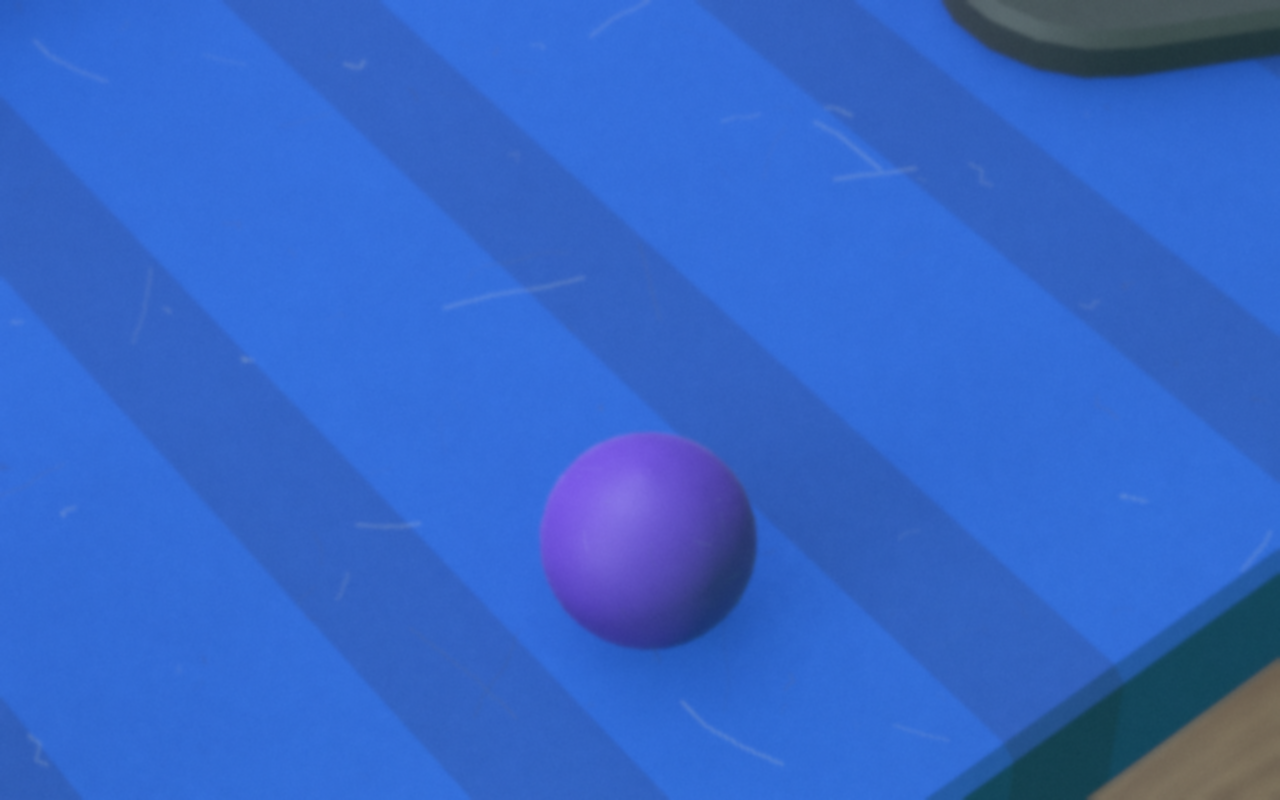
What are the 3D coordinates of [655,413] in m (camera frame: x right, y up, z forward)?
(0.002, -0.002, 0.422)

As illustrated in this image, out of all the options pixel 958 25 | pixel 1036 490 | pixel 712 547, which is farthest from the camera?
pixel 958 25

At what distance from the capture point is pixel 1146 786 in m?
1.281

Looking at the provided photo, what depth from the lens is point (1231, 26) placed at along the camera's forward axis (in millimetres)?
458

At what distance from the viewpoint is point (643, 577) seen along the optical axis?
0.377m

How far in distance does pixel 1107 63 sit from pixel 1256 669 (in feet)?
0.318

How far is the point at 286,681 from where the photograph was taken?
0.394 meters

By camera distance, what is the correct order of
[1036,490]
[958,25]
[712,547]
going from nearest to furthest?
[712,547] < [1036,490] < [958,25]

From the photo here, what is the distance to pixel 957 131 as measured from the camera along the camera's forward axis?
0.457 metres

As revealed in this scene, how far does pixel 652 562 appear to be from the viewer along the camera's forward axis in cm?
37.6

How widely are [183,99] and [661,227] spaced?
0.258 ft

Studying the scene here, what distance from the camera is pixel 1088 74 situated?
0.460m

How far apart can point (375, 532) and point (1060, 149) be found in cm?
12.1

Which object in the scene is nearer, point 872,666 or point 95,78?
point 872,666

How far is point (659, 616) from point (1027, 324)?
0.083 metres

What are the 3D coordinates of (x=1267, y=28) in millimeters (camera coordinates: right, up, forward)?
(94, 56, 458)

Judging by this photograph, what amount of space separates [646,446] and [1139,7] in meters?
0.125

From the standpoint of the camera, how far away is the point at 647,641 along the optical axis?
1.259 ft

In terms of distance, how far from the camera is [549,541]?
38.4 cm

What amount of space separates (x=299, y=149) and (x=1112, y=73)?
0.123 meters

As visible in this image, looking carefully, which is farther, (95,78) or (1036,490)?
(95,78)

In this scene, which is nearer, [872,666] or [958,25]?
[872,666]

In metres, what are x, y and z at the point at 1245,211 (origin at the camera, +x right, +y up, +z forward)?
(0.088, 0.028, 0.445)
